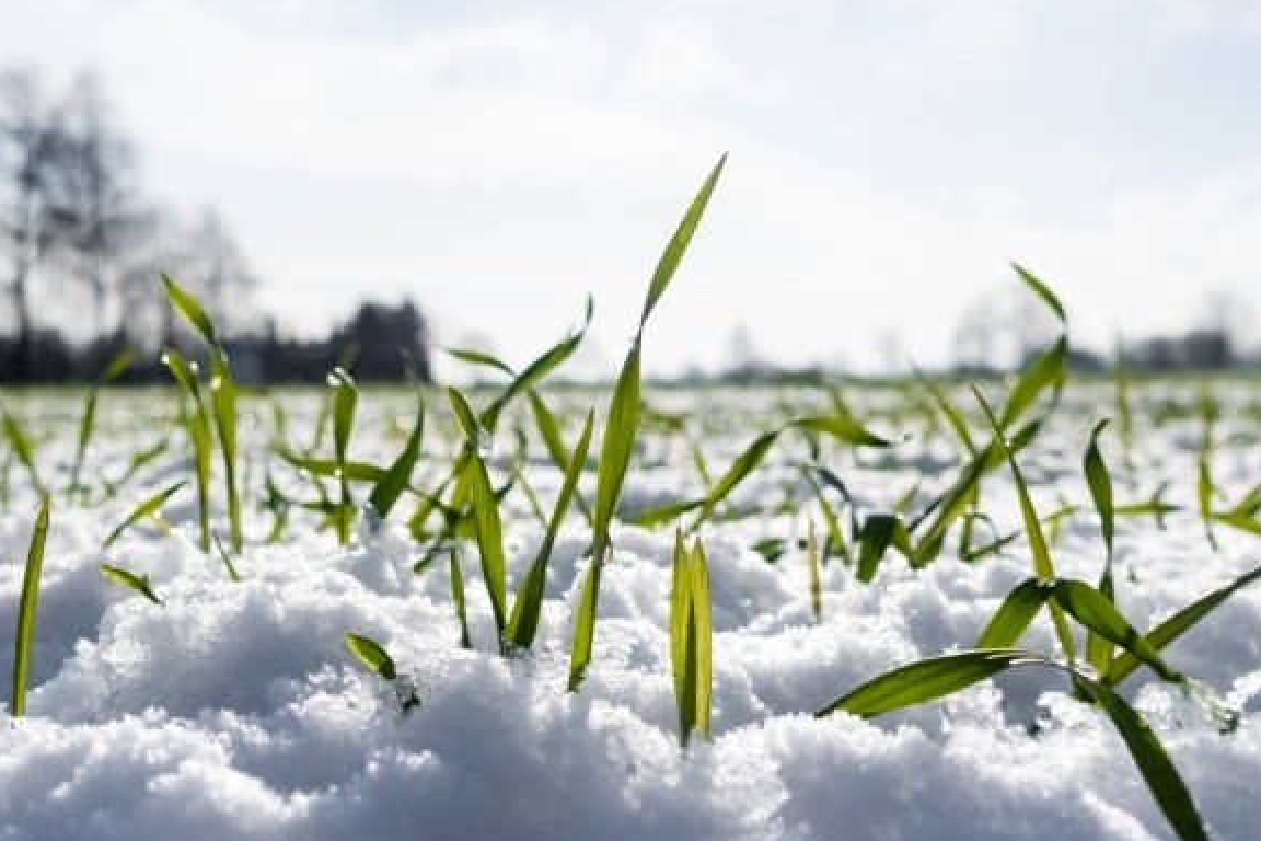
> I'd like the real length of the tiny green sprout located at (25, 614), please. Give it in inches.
The overall length of the tiny green sprout located at (25, 614) works out to 1.4 inches.
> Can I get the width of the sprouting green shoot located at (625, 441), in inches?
From the image, the width of the sprouting green shoot located at (625, 441) is estimated at 0.2 inches.
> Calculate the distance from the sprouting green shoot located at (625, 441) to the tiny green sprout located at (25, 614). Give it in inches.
The direct distance between the sprouting green shoot located at (625, 441) and the tiny green sprout located at (25, 614) works out to 4.0 inches.
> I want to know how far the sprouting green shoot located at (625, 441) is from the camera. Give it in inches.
The sprouting green shoot located at (625, 441) lies at roughly 11.5 inches from the camera.
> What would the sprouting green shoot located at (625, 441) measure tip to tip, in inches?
The longest visible dimension of the sprouting green shoot located at (625, 441) is 3.6 inches.
